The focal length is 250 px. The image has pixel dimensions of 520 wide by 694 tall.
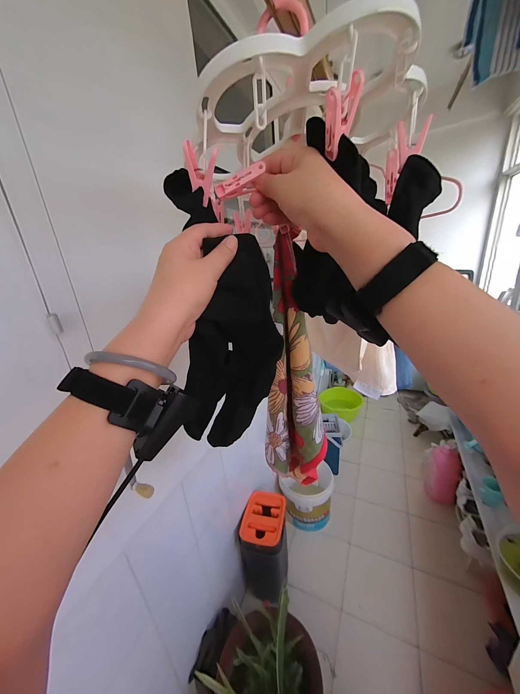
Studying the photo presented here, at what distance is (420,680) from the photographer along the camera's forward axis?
99.7 centimetres

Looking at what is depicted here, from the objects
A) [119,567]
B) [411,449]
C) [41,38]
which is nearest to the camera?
[41,38]

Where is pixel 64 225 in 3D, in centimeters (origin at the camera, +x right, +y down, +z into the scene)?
(-32.3, -20.1, 41.9)

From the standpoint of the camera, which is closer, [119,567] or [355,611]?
[119,567]

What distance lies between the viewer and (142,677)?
67.6cm

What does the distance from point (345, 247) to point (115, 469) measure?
0.257 metres

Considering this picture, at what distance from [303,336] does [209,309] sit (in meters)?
0.185

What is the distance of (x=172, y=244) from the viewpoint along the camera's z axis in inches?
9.62

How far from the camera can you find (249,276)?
263 mm

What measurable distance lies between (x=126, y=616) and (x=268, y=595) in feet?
2.657

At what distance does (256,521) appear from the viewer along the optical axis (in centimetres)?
110.2

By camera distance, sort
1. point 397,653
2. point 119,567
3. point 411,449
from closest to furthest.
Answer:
1. point 119,567
2. point 397,653
3. point 411,449

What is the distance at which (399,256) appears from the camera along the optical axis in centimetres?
18.8

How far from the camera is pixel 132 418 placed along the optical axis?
198 millimetres

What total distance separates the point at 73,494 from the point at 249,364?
189mm

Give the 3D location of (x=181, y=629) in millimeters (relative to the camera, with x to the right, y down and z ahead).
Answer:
(-255, 919, 826)

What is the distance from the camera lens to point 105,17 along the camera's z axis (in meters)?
0.536

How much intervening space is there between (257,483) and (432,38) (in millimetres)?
2606

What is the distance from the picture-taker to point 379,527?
1492 mm

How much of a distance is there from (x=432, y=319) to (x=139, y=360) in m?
0.224

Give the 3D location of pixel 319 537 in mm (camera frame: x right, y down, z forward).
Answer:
(333, 1065, 1419)

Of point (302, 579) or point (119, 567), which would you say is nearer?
point (119, 567)
